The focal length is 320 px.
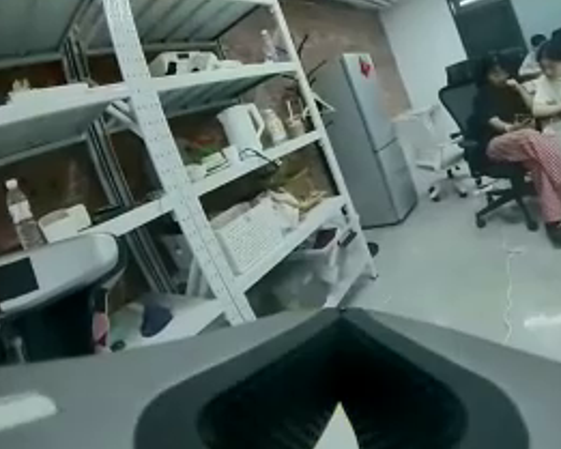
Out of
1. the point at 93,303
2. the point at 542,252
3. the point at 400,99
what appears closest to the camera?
the point at 93,303

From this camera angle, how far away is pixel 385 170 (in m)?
2.447

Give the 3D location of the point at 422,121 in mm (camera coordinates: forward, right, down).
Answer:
(2373, 1146, -819)

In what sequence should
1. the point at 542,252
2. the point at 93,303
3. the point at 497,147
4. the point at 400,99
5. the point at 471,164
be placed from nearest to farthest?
the point at 93,303 → the point at 542,252 → the point at 497,147 → the point at 471,164 → the point at 400,99

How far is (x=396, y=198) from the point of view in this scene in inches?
98.85

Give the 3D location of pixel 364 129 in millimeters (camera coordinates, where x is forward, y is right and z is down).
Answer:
(2353, 635, -717)

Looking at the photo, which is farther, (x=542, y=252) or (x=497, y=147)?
(x=497, y=147)

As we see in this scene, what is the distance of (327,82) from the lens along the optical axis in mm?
2336

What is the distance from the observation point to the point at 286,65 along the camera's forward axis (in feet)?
5.268

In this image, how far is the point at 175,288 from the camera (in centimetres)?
168.3

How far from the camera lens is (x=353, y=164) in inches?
99.49

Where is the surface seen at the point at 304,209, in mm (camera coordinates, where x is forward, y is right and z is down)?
(1762, 125, -79)

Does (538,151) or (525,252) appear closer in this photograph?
(538,151)

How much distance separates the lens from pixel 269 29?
2497mm

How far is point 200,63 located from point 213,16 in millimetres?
492

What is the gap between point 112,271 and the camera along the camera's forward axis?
0.636 ft

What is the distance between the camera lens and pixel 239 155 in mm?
1457

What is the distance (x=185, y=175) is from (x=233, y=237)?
0.305 m

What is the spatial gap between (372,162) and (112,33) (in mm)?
1978

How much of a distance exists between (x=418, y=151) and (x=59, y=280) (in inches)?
112.96

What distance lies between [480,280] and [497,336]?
41.2 centimetres

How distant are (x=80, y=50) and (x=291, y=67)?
1086 mm
